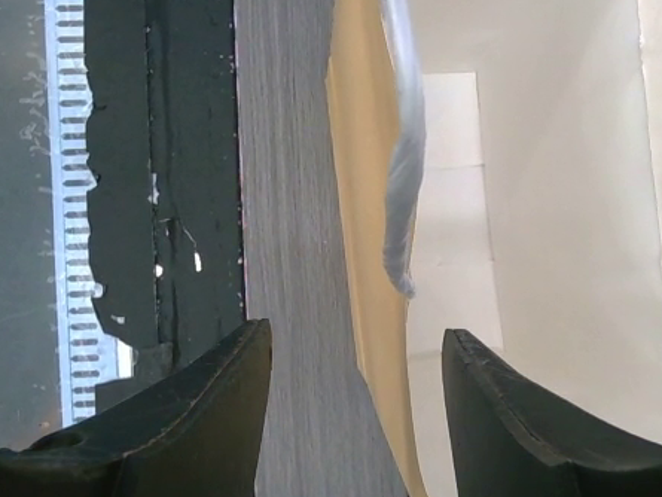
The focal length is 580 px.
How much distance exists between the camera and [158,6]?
42.0cm

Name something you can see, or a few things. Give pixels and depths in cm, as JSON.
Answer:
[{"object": "bag", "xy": [557, 136], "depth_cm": 29.8}]

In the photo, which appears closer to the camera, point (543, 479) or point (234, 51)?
point (543, 479)

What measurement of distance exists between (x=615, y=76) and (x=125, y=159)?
12.46 inches

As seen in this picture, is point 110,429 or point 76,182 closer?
point 110,429

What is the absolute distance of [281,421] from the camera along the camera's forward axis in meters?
0.416

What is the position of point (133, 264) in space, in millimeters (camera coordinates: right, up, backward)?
(-137, -11, -414)

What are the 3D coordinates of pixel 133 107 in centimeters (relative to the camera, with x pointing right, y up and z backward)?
(-13.8, 9.8, -41.7)

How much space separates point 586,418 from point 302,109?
1.206 ft

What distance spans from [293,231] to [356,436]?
15.5cm

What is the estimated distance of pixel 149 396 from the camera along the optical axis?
94mm

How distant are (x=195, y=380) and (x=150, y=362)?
1.089 ft

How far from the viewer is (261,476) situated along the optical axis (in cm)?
41.4

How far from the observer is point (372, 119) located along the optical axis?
0.711ft

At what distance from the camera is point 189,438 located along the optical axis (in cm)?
8.0

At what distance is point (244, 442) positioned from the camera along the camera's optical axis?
0.114 metres

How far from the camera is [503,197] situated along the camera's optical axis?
39.9 cm
